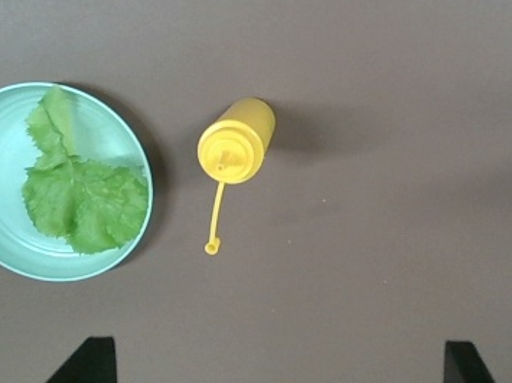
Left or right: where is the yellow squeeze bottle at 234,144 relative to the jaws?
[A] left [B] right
A
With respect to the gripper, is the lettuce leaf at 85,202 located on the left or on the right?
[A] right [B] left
B
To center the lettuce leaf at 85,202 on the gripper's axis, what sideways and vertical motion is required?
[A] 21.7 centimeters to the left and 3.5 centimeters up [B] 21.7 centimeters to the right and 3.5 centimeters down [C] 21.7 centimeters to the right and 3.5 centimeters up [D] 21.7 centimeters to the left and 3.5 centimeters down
D
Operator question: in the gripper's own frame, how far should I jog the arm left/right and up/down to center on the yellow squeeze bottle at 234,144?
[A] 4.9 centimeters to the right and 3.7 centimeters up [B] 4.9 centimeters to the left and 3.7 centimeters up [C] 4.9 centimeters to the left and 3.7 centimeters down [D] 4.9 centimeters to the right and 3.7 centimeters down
B
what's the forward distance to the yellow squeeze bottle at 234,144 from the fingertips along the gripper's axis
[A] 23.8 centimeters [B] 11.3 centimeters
A
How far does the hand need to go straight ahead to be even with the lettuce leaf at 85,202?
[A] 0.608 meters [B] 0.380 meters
B
